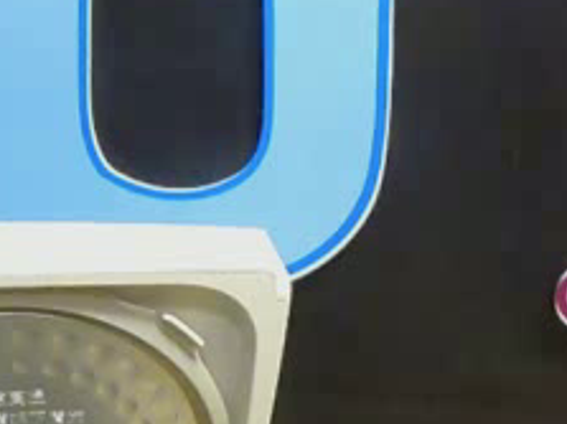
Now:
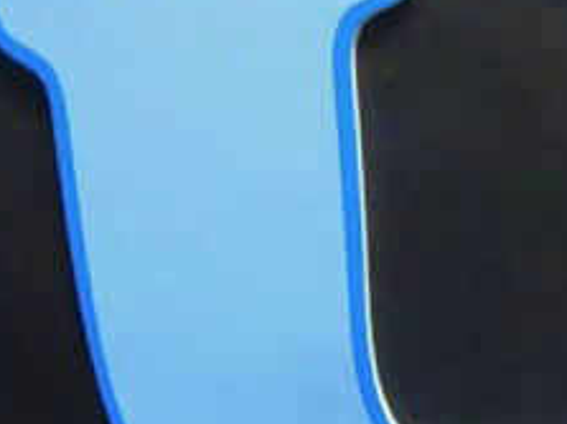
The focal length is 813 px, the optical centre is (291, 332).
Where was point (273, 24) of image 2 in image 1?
out of view
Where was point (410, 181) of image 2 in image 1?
[113, 26]
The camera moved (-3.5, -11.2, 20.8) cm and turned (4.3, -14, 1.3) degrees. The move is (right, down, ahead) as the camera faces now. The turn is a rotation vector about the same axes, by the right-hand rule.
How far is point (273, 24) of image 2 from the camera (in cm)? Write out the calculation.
In image 1: out of view, so can't triangulate
Depth by eye ≈ 24.4 cm
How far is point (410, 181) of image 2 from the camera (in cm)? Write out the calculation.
In image 1: (113, 26)
Lens distortion: too large to triangulate
Depth by eye ≈ 25.2 cm
